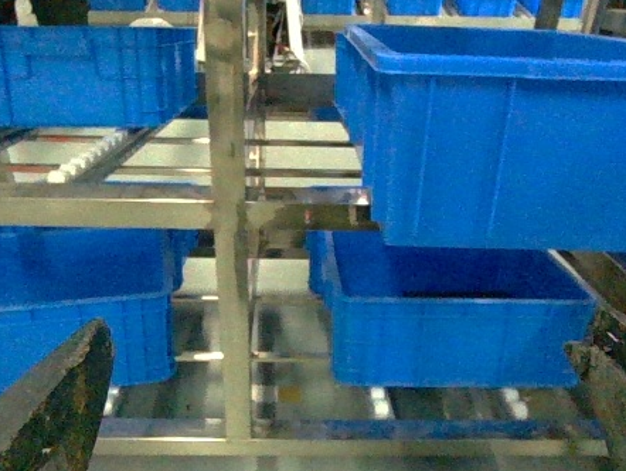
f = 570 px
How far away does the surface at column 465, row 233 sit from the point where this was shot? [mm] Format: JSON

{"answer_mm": 526}

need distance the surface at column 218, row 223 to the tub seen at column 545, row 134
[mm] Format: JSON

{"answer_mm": 372}

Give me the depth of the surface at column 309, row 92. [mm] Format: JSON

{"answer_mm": 1319}

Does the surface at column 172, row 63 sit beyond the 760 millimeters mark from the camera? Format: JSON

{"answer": true}

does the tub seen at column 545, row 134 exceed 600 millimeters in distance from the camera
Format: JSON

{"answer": false}

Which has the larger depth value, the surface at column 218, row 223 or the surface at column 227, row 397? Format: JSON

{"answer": "surface at column 227, row 397"}

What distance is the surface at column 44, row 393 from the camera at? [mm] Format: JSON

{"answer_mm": 78}

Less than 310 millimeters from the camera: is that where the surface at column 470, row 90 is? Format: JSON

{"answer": false}

